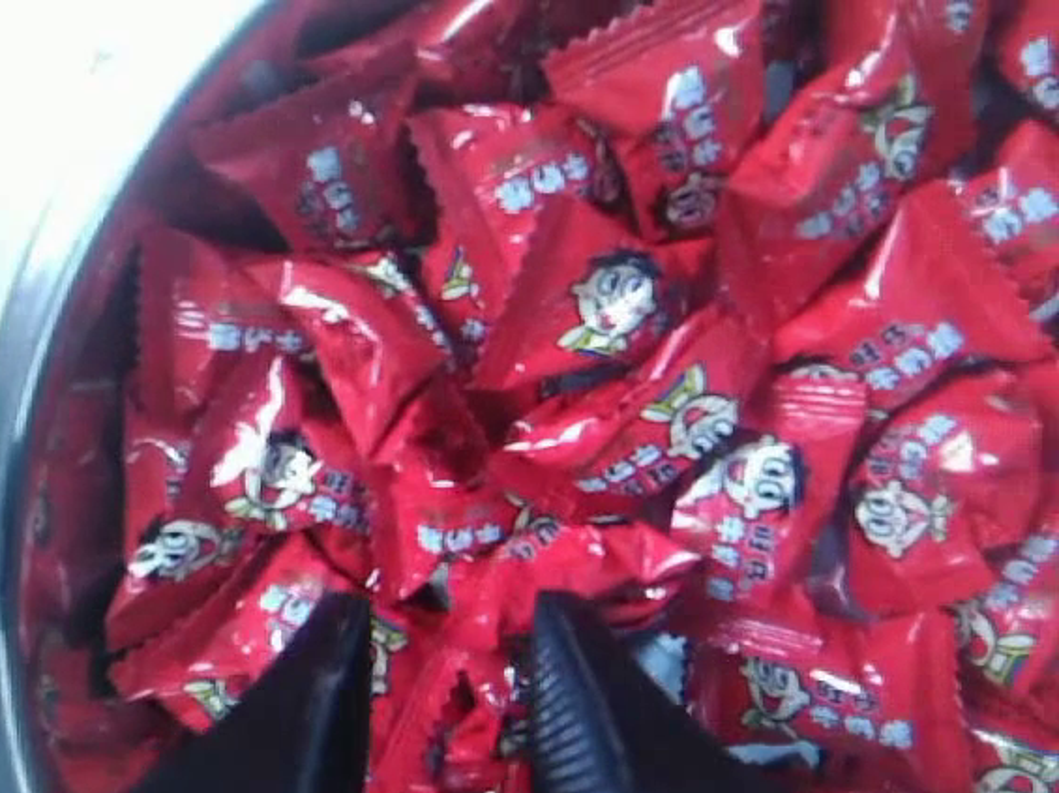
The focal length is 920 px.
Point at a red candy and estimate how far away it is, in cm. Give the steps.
Location: (943, 492)
Edges: (943, 389), (943, 604)
Size in pixels = 604 - 389 = 215 px
Actual size ≈ 3.1 cm
Depth = focal length · actual size / size in pixels = 920 · 3.1 / 215 = 13.3 cm
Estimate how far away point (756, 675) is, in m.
0.147
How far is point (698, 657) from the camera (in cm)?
15.2
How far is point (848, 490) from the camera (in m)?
0.146
